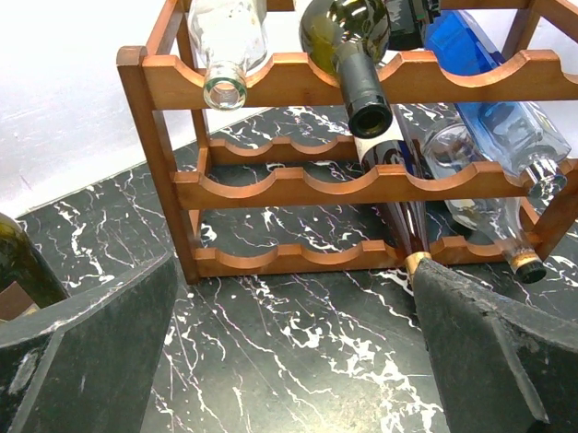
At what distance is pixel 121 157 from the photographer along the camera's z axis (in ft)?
2.003

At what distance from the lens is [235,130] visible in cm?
67.8

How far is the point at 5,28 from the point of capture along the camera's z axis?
45.1 cm

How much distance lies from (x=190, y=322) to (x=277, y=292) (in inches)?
3.97

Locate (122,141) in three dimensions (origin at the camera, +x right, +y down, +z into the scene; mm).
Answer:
(-251, -113, 605)

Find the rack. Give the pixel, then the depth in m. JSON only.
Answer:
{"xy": [291, 261], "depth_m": 0.451}

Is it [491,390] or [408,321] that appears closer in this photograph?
[491,390]

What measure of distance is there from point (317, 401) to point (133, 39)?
1.662ft

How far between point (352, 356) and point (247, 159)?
32.8 cm

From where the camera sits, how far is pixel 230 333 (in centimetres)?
42.1

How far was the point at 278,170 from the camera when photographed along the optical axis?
369mm

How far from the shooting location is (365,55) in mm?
283

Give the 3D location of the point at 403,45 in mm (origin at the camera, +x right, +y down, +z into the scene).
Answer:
(107, -160, 370)

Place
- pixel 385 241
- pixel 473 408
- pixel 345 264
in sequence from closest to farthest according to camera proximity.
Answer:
pixel 473 408
pixel 345 264
pixel 385 241

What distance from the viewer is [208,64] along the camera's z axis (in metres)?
0.281

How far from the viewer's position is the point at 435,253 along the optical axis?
1.487 feet

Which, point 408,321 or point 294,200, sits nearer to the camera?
point 294,200

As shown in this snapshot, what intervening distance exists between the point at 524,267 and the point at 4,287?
0.459 metres
